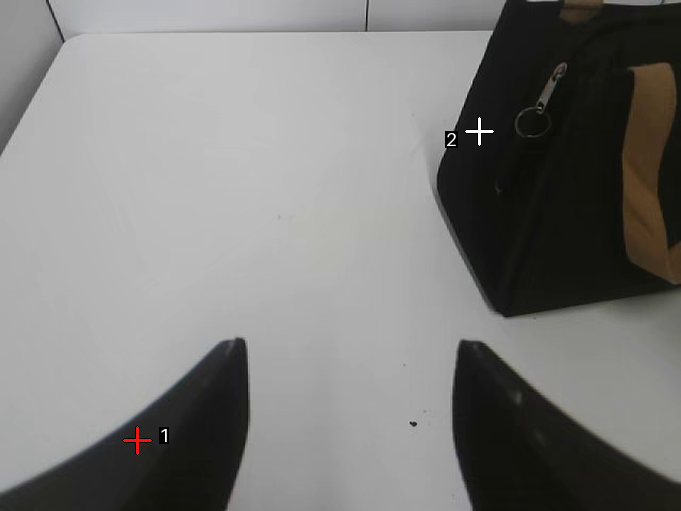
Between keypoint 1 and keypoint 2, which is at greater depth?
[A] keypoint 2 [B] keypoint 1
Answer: [A] keypoint 2
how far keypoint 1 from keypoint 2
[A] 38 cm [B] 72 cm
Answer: [A] 38 cm
